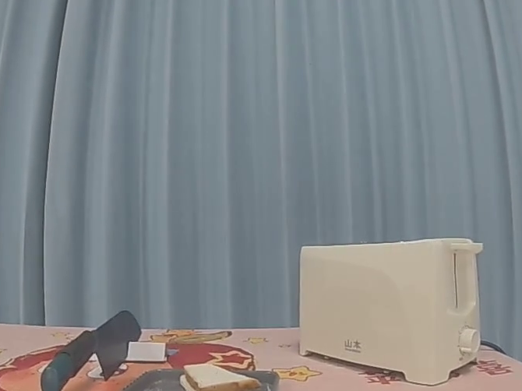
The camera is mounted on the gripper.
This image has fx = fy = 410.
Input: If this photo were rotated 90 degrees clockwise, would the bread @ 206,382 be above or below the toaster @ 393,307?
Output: above
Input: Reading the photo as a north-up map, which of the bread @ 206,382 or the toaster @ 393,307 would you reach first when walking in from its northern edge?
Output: the toaster
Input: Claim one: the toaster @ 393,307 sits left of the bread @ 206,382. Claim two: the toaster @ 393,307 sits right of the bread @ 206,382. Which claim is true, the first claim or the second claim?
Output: the second claim
